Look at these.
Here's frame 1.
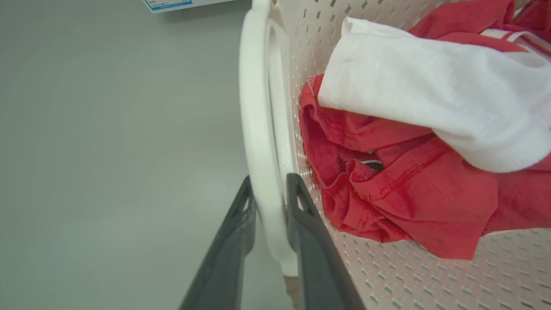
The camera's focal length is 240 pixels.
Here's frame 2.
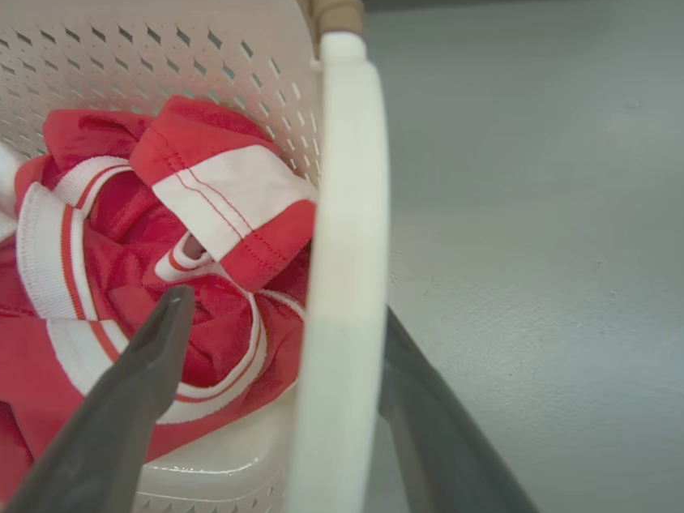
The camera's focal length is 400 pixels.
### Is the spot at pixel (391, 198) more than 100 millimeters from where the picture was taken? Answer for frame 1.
Yep.

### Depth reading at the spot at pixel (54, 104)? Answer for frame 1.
Around 375 millimeters.

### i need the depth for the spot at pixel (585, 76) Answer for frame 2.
Around 234 millimeters.

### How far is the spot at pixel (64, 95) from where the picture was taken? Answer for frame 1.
Around 376 millimeters.

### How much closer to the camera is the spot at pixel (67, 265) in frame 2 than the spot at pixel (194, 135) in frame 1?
180 millimeters.

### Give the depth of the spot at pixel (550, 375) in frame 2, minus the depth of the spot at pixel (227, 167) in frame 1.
-112 millimeters.

